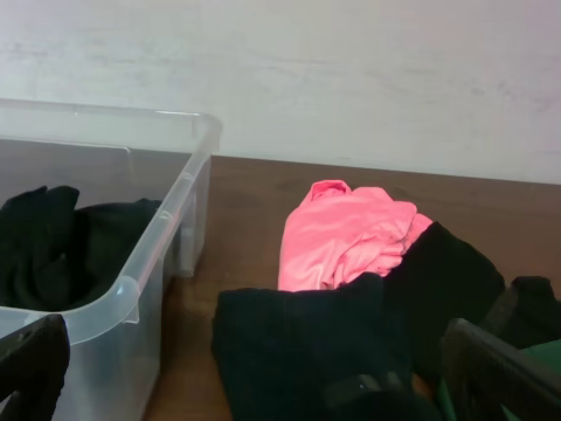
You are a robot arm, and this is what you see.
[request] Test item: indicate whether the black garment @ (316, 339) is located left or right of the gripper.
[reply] Right
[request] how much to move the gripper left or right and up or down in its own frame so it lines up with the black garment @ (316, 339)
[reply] Right 4.1 centimetres / down 11.3 centimetres
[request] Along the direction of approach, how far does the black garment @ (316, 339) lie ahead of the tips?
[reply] 12.2 centimetres
